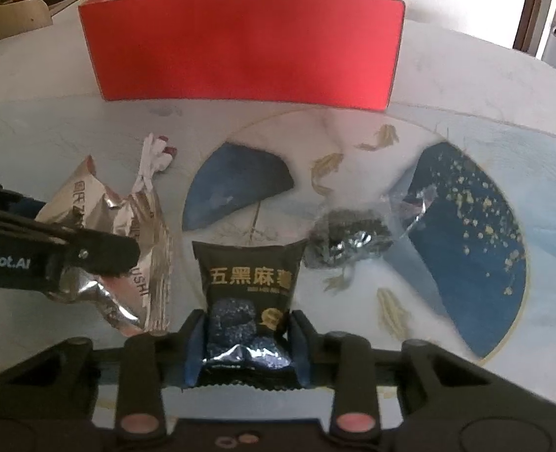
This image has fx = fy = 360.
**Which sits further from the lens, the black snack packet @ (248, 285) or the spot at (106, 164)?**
the spot at (106, 164)

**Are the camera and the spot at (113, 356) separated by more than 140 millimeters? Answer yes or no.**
no

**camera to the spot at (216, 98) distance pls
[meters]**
0.323 meters

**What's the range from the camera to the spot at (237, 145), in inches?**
11.0 inches

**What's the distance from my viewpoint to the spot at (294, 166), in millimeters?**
264 millimeters

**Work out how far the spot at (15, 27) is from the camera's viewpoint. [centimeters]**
54.2 centimeters

